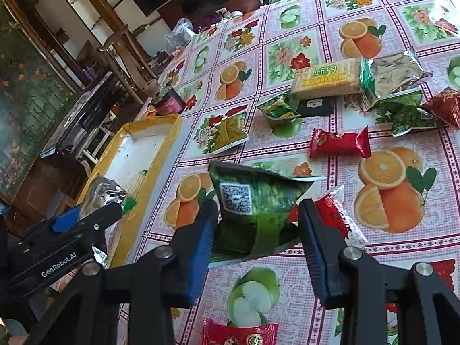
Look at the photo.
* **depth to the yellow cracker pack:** 285mm
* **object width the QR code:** 13mm
